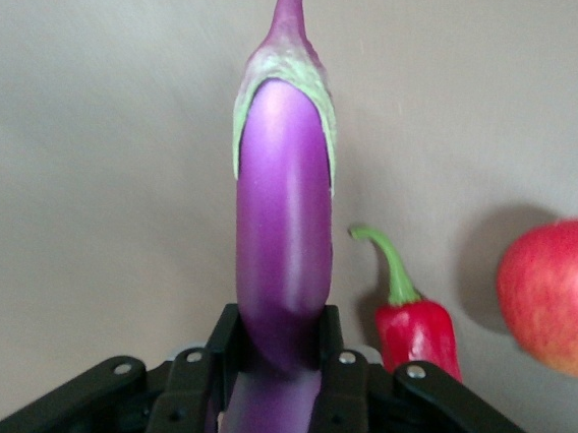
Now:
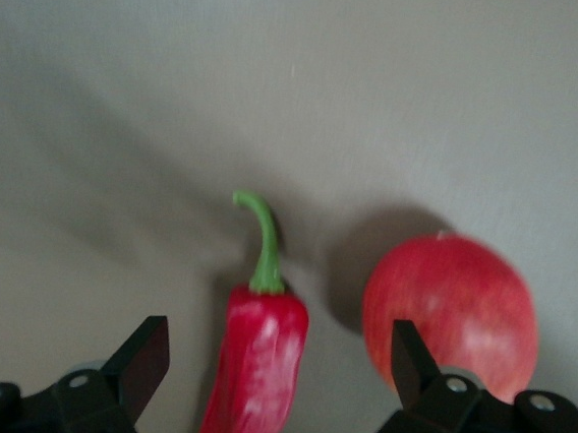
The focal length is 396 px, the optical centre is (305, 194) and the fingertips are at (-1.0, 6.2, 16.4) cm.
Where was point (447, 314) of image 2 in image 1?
out of view
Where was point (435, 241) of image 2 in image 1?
[555, 225]
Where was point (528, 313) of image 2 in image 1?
out of view
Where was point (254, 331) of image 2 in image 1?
[408, 335]
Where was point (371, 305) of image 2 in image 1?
[510, 288]
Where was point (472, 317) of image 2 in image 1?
out of view
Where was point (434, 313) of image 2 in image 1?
[575, 280]
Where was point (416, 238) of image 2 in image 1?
[536, 226]
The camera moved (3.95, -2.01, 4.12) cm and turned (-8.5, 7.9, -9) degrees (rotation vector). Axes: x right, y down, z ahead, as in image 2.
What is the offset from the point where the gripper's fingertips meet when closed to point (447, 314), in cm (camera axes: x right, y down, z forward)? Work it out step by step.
Same point in image 1: out of view, so can't triangulate
Depth by eye ≈ 15.3 cm
Right of the camera = (x - centre x) × depth / focal length = (447 - 305) × 15.3 / 396 = 5.5 cm
Down from the camera = (y - centre y) × depth / focal length = (314 - 194) × 15.3 / 396 = 4.6 cm
Offset = (right, down, depth) - fingertips = (5.5, 4.6, 15.3) - (-1.0, 6.2, 16.4) = (6.5, -1.6, -1.1) cm
Would the fingertips close on that exact spot? no
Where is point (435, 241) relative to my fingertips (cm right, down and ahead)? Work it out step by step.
Same point in image 1: (555, 225)
Lens distortion: small
Corrected for the turn = (555, 225) rotated by (8.5, -7.9, 9) degrees = (480, 198)
Disparity in x = 480 - 435 = 45 px
Pixels from centre = 480 - 305 = 175 px
Depth = (focal length × move right - pixels from centre × move ahead) / disparity = (396 × 3.95 - 175 × 4.12) / 45 = (1564.2 - 721) / 45 = 843.2 / 45 = 18.7 cm
Right of the camera = (x - centre x) × depth / focal length = (435 - 305) × 18.7 / 396 = 6.1 cm
Down from the camera = (y - centre y) × depth / focal length = (241 - 194) × 18.7 / 396 = 2.2 cm
Offset = (right, down, depth) - fingertips = (6.1, 2.2, 18.7) - (-1.0, 6.2, 16.4) = (7.1, -4.0, 2.3) cm
Would the fingertips close on that exact spot? no
